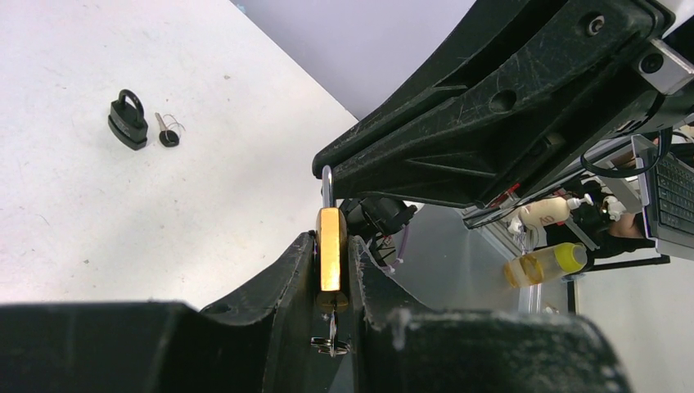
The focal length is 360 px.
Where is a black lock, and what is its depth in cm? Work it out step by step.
Pixel: (126, 118)
Opposite edges: (119, 93), (134, 149)
Size in pixels = √((134 - 119)² + (149 - 93)²) = 58 px
Real size ≈ 7.9 cm
Distance = focal length · real size / size in pixels = 360 · 7.9 / 58 = 49.0 cm
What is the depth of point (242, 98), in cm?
65.6
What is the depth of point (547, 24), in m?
0.116
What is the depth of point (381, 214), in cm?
55.3
